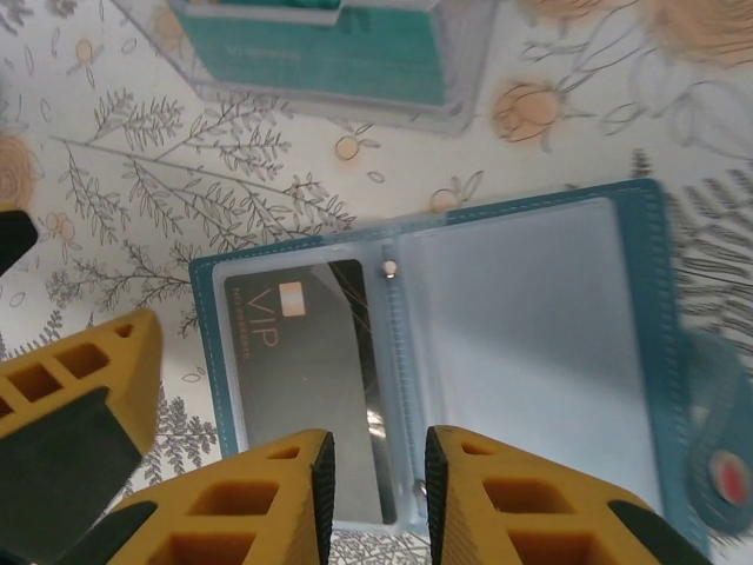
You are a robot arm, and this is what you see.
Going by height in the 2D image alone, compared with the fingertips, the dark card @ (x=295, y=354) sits higher.
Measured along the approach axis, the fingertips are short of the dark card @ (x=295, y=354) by 6.1 centimeters.
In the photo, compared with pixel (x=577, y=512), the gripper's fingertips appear higher.
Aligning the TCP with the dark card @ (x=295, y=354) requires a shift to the left.
